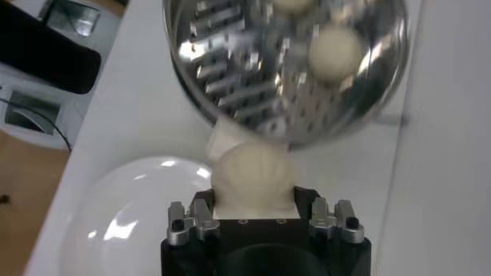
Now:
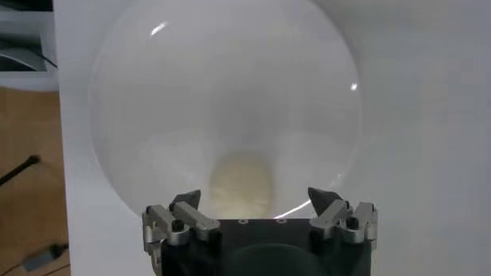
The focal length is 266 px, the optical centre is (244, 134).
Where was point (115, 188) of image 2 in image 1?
out of view
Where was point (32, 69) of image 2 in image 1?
[41, 130]
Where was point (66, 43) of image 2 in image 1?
[72, 169]
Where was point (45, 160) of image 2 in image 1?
[13, 202]
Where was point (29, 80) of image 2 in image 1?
[34, 138]
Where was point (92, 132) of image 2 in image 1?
[64, 237]
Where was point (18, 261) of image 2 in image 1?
out of view
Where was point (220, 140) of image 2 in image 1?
[153, 260]
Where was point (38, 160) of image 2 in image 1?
[7, 201]
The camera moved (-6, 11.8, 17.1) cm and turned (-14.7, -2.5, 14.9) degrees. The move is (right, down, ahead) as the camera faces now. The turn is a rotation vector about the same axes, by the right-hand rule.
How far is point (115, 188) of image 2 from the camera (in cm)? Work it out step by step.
Same point in image 1: out of view, so can't triangulate
Estimated depth ≈ 30.2 cm
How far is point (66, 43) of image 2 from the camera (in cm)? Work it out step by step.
Same point in image 1: (72, 169)
Lens distortion: small
Corrected for the turn = (72, 169) rotated by (14.7, 2.5, -14.9) degrees = (97, 141)
Shift in y = 141 - 43 = 98 px
Pixels from centre = 141 - 134 = 7 px
Depth = (focal length · move down - pixels from centre · move ahead) / shift = (266 · 11.8 - 7 · 17.1) / 98 = (3138.8 - 119.7) / 98 = 3019.1 / 98 = 30.8 cm
